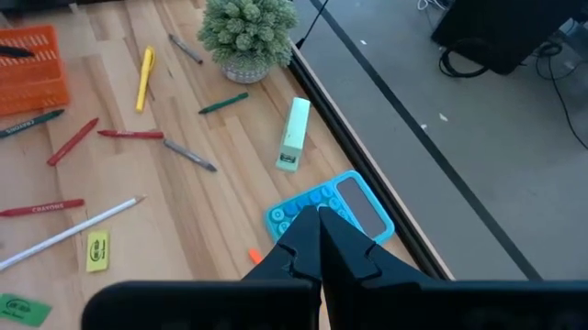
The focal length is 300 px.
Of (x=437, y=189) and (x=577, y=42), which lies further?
(x=577, y=42)

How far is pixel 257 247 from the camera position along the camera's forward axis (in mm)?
386

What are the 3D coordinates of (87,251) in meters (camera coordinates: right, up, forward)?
(-0.236, -0.098, 0.342)

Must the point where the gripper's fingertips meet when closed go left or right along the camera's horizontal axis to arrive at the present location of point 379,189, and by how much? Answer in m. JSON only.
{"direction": "right", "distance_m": 0.123}

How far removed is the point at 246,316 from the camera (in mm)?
36

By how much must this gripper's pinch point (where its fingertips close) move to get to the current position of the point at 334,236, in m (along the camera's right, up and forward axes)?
(0.001, 0.000, -0.028)

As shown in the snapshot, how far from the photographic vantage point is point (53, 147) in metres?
0.400

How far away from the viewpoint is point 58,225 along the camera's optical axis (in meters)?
0.354

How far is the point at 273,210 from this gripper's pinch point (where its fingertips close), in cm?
28.8

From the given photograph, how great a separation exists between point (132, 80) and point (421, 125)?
1632mm

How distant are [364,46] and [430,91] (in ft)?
1.744

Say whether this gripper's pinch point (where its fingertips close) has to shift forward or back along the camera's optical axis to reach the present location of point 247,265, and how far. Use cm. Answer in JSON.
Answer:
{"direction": "forward", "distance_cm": 26.5}

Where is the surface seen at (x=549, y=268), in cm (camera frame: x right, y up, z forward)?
(126.2, -49.1, 143.3)

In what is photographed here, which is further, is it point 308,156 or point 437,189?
point 437,189

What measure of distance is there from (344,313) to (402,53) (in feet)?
7.455

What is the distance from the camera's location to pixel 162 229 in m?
0.375

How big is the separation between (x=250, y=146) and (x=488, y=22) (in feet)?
7.275

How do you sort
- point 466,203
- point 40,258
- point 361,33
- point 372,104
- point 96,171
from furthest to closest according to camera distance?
point 361,33, point 372,104, point 466,203, point 96,171, point 40,258

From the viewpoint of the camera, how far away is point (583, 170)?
179.6cm

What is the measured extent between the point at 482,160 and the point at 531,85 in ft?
3.128

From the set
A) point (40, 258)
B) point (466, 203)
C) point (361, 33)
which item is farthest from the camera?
point (361, 33)

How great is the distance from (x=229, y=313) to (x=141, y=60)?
56.1 cm

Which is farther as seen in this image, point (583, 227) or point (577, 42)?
point (577, 42)

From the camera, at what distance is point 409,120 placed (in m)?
1.743

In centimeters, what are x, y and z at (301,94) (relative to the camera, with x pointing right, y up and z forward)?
(2.0, 12.9, 53.0)

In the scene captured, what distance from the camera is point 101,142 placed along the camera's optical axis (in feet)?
1.364

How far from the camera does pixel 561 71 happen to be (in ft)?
7.471
